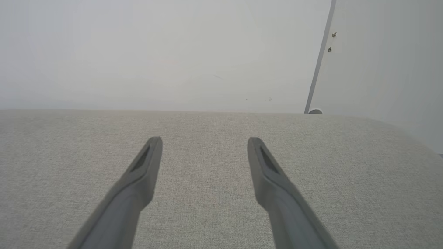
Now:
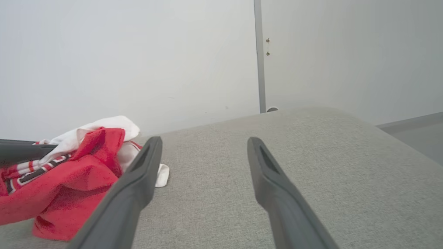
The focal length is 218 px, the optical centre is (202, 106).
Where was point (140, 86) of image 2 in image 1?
[186, 56]
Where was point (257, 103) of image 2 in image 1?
[304, 101]
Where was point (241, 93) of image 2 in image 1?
[290, 86]
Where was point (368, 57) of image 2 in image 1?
[439, 78]
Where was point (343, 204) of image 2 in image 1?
[418, 244]
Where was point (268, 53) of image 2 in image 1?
[330, 49]
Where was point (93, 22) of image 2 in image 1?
out of view
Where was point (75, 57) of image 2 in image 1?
[126, 11]
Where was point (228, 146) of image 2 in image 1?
[279, 143]
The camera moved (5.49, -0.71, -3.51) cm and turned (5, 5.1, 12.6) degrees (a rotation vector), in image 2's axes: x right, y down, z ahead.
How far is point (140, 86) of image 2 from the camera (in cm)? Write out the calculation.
In image 1: (186, 56)
Lens distortion: small
With the camera's turn undone = (186, 56) rotated by (-5, -5.1, -12.6) degrees = (158, 82)
Disparity in x = 158 − 140 = 18 px
Pixels from centre = 158 − 202 = -44 px
Depth = (focal length × move right − pixels from centre × move ahead) / disparity = (218 × 5.49 − (-44) × (-3.51)) / 18 = (1196.82 − 154.44) / 18 = 1042.38 / 18 = 57.9 cm
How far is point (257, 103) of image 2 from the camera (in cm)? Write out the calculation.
In image 1: (304, 101)
Lens distortion: small
With the camera's turn undone = (304, 101) rotated by (-5, -5.1, -12.6) degrees = (280, 101)
Disparity in x = 280 − 257 = 23 px
Pixels from centre = 280 − 202 = 78 px
Depth = (focal length × move right − pixels from centre × move ahead) / disparity = (218 × 5.49 − 78 × (-3.51)) / 23 = (1196.82 − (-273.78)) / 23 = 1470.6 / 23 = 63.9 cm
